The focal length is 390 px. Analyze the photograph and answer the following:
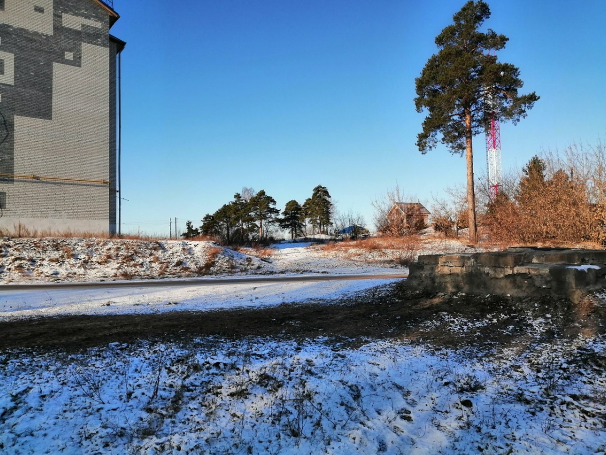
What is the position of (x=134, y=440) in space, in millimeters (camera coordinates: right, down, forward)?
(-1571, 1990, 3611)

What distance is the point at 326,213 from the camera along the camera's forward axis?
6027 cm

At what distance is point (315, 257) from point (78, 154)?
16918 mm

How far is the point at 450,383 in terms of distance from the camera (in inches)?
187

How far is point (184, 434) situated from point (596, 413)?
426 centimetres

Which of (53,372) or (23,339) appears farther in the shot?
(23,339)

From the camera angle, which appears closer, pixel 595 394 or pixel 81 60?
pixel 595 394

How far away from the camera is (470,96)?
25482mm

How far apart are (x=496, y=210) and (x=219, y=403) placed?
86.4ft

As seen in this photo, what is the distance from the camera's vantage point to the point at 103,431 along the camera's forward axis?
12.1ft

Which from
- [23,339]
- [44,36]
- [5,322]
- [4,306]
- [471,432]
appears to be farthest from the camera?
[44,36]

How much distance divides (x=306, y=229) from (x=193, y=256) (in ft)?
148

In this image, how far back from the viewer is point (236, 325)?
6.95m

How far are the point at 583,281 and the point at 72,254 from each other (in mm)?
20365

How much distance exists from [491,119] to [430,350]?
82.8 ft

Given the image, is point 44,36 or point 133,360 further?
point 44,36

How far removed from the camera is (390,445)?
3694 mm

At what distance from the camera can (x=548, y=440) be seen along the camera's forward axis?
3.69 metres

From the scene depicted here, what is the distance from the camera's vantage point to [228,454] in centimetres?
351

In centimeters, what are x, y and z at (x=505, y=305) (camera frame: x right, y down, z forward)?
(394, 151, 750)

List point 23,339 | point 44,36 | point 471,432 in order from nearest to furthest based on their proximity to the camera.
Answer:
1. point 471,432
2. point 23,339
3. point 44,36

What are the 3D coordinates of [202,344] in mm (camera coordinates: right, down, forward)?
(-1501, 1739, 5749)

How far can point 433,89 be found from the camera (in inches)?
1087
